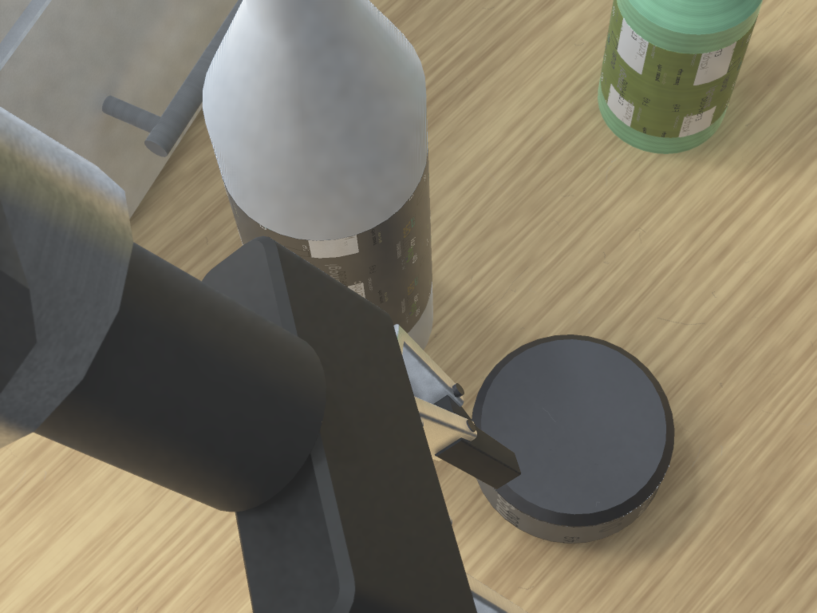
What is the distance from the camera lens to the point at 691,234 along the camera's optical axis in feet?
2.126

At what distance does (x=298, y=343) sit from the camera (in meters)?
0.347

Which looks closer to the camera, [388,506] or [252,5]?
[388,506]

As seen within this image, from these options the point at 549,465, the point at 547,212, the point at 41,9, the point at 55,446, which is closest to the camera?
the point at 41,9

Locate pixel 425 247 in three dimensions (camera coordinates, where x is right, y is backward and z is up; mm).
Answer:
(7, -546, 24)

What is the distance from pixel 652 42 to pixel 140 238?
0.254 metres

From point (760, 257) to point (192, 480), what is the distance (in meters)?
0.386

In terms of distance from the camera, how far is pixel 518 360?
1.924 ft

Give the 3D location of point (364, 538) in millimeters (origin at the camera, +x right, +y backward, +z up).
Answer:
(-11, -335, -56)

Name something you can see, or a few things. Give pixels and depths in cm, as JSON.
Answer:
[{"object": "can", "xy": [576, 437], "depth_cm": 57.2}]

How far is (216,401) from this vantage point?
0.315m

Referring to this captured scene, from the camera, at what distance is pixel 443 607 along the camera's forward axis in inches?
13.71

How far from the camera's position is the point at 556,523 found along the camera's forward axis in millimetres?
560

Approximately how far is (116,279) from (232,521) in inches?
13.03

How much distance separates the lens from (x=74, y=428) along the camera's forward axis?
0.302 meters

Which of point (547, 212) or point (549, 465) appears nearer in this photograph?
point (549, 465)

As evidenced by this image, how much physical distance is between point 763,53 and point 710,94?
82mm

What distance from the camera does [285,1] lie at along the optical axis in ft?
1.301
